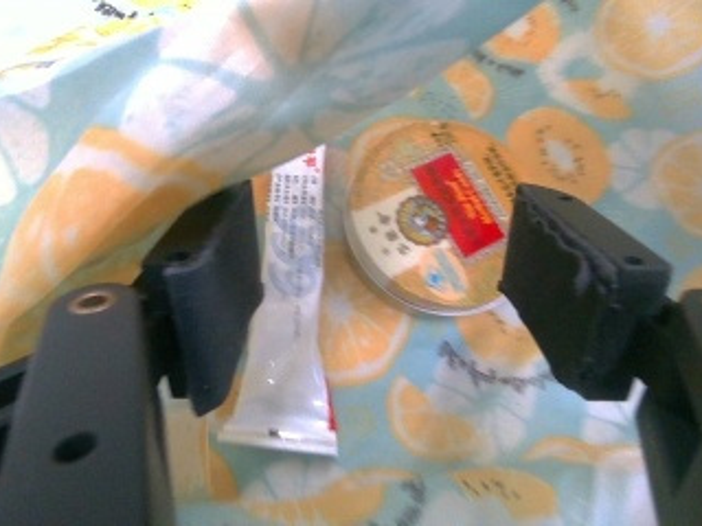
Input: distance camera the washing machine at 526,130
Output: not in frame
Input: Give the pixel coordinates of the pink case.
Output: can't see any pink case
